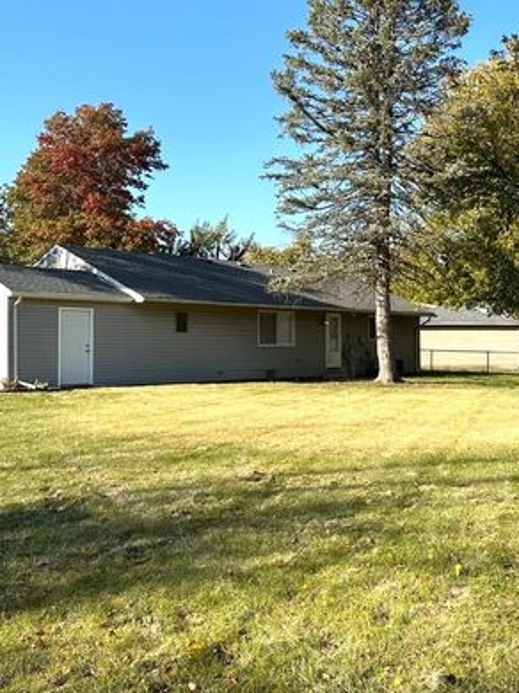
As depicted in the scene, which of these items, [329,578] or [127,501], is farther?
[127,501]

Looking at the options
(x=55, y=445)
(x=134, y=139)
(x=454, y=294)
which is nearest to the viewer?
(x=55, y=445)

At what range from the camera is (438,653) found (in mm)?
3393

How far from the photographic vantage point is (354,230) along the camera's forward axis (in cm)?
2146

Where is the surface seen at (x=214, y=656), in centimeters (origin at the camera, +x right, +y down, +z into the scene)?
(-19, 135, 347)

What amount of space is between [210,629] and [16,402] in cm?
1204

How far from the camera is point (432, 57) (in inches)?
812

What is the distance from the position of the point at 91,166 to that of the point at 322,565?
3859 cm

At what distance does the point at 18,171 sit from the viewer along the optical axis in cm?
4228

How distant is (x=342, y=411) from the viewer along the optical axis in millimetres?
13066

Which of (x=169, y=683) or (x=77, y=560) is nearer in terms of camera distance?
(x=169, y=683)

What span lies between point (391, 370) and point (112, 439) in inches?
552

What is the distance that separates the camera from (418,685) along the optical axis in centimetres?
313

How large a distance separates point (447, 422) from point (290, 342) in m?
13.7

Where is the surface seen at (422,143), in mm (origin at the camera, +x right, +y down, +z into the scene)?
(4415, -5527, 20770)

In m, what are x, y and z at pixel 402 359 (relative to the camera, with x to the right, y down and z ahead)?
(5.41, 0.50, 29.22)

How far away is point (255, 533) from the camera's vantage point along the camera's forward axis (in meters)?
5.28

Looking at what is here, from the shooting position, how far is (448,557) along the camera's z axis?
462 cm

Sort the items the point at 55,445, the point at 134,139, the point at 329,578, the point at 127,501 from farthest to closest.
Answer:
the point at 134,139 → the point at 55,445 → the point at 127,501 → the point at 329,578

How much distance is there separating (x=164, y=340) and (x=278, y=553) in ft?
55.5

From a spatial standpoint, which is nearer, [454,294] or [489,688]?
[489,688]

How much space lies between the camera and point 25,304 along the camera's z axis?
18.8 metres

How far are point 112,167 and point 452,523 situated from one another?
1500 inches
